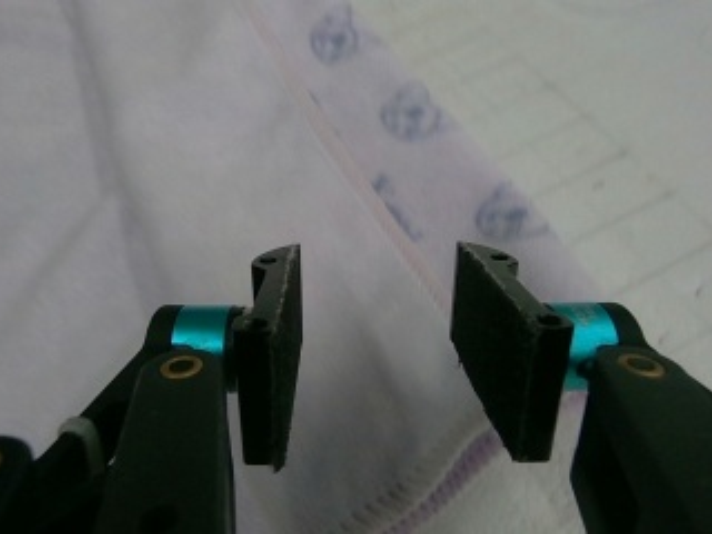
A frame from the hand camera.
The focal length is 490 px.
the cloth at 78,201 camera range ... 0.174 m
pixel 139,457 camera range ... 0.051 m
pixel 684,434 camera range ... 0.057 m
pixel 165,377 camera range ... 0.065 m
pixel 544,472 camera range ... 0.117 m
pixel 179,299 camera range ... 0.146 m
